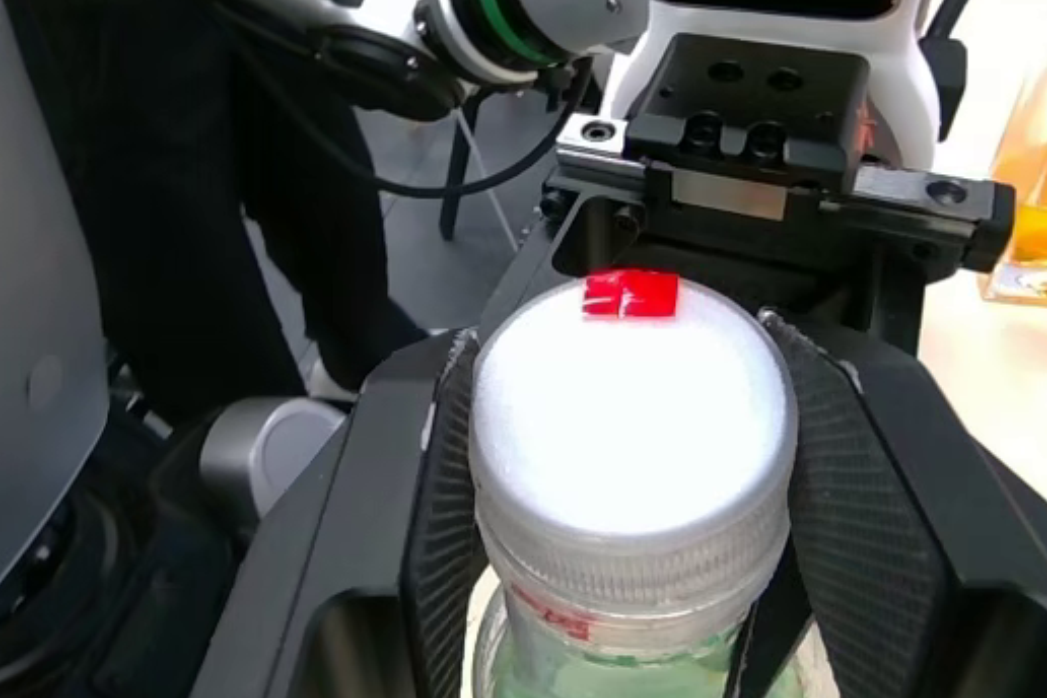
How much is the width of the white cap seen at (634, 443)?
3.2 centimetres
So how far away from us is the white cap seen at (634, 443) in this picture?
7.9 centimetres
